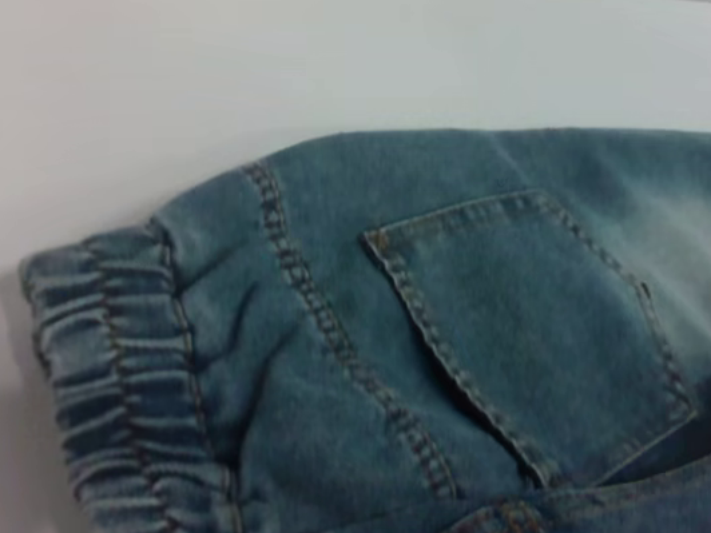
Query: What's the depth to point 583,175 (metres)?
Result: 0.396 m
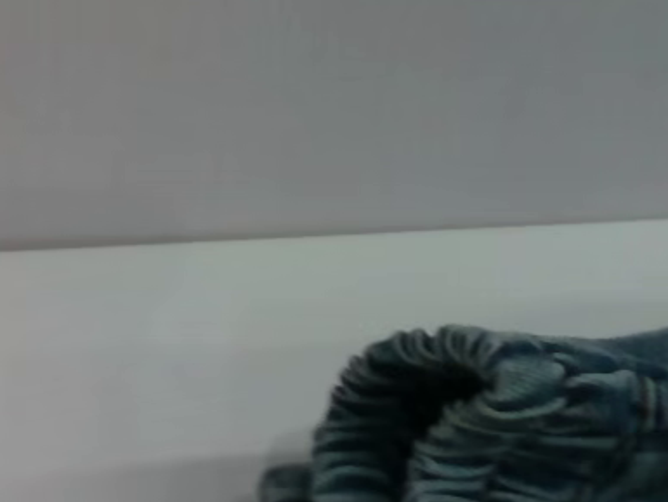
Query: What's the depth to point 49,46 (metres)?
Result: 0.283 m
